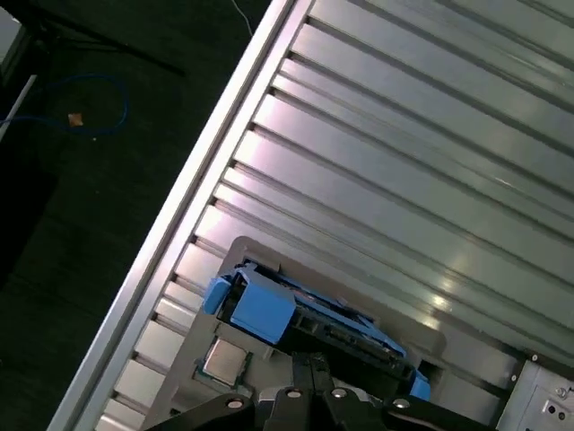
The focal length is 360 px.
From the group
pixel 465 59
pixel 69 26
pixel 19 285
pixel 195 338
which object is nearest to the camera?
pixel 195 338

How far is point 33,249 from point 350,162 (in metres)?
1.183

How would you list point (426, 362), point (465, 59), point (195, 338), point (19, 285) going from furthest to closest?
point (19, 285)
point (465, 59)
point (195, 338)
point (426, 362)

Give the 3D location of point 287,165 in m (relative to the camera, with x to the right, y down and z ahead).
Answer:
(0.000, -0.051, 0.335)

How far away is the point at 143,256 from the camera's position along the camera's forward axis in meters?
0.328

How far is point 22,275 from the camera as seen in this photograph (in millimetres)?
1118

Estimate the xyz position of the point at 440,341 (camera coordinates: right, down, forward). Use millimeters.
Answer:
(142, 113, 326)

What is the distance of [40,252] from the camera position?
112.2cm

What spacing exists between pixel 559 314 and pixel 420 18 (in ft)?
1.030

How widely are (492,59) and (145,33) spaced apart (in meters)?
1.163

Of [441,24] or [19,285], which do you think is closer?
[441,24]

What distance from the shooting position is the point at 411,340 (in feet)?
1.060

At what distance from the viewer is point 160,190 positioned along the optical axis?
44.71 inches

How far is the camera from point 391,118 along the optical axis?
0.338 metres

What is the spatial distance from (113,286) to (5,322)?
359 millimetres

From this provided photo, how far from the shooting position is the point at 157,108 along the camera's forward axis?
1154 mm

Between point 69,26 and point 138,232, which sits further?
point 138,232

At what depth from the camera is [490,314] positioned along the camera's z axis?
0.332m

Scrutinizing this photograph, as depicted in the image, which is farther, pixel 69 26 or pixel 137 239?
pixel 137 239

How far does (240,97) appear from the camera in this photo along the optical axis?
0.343 m

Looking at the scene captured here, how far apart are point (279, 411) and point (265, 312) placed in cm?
7.4

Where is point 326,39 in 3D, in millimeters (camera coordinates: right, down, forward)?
(38, -174, 341)

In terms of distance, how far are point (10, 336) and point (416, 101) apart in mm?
1355
